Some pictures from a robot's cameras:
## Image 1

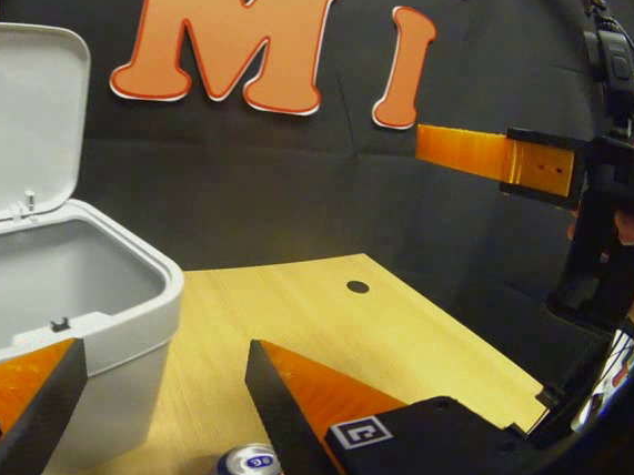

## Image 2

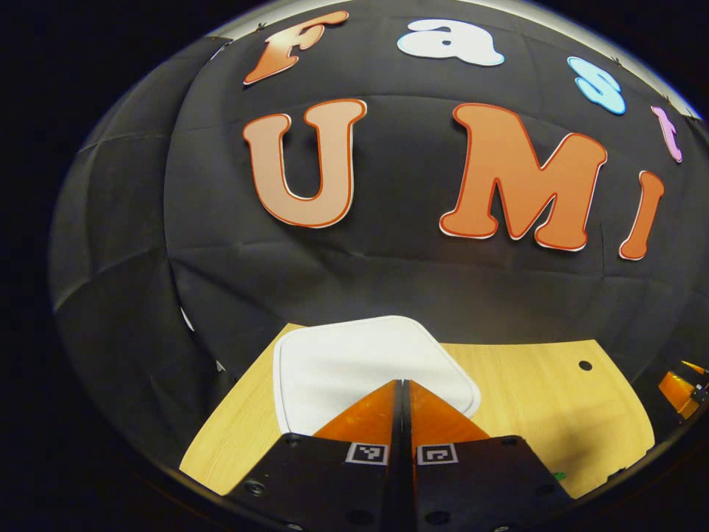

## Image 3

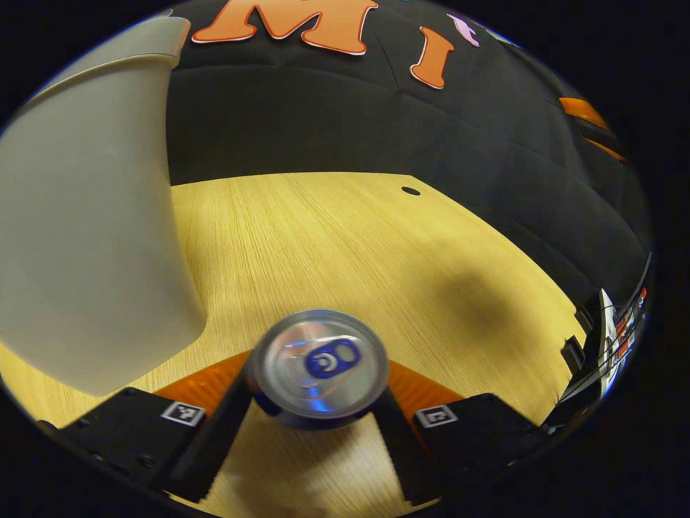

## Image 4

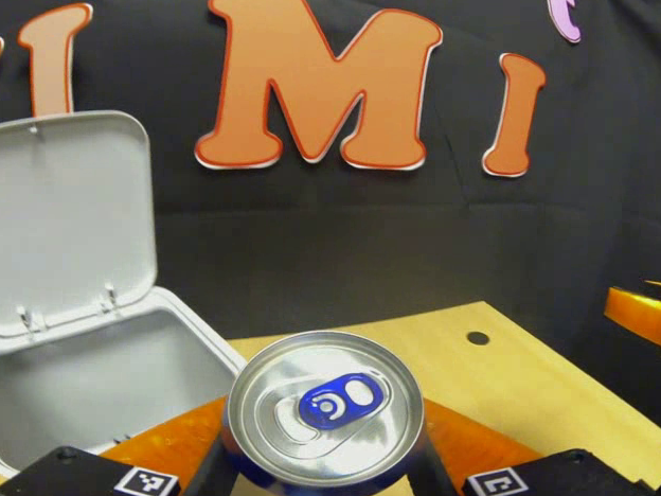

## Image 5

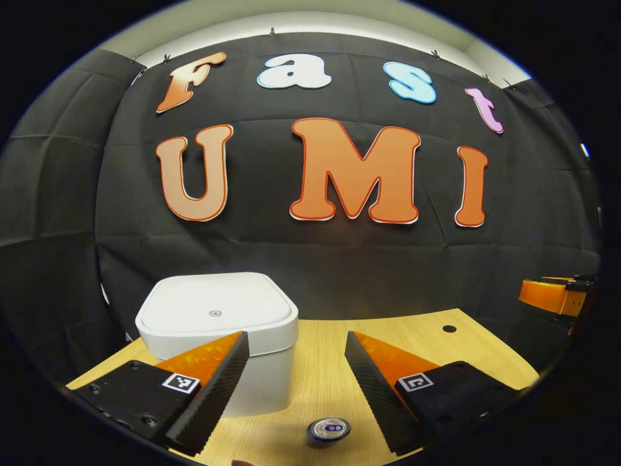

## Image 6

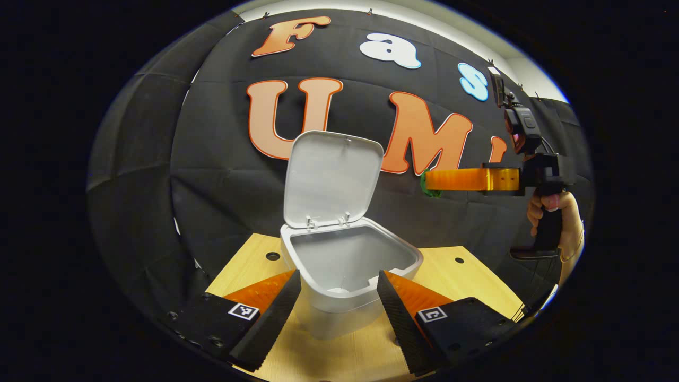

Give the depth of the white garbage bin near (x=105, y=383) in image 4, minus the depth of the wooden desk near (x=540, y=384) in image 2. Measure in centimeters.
-11.9 centimeters

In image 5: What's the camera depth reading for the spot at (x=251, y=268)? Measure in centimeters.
61.9 centimeters

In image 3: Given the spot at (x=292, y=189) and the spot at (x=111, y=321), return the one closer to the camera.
the spot at (x=111, y=321)

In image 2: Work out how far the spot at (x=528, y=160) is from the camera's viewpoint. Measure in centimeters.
32.2 centimeters

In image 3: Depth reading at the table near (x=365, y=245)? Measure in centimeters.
36.4 centimeters

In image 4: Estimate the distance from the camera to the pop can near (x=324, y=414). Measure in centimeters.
10.0 centimeters

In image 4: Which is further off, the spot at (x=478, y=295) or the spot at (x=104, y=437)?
the spot at (x=478, y=295)

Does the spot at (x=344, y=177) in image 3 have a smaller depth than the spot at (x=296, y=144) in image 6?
no

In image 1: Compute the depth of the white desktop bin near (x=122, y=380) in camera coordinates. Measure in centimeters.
22.0 centimeters

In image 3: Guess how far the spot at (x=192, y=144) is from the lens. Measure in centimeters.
35.7 centimeters

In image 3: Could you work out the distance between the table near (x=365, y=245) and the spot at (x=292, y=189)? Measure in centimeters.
24.0 centimeters

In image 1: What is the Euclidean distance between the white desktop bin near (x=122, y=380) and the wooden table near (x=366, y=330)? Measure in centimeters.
56.1 centimeters

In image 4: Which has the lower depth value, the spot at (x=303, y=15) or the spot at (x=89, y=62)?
the spot at (x=89, y=62)

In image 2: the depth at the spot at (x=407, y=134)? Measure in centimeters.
37.1 centimeters

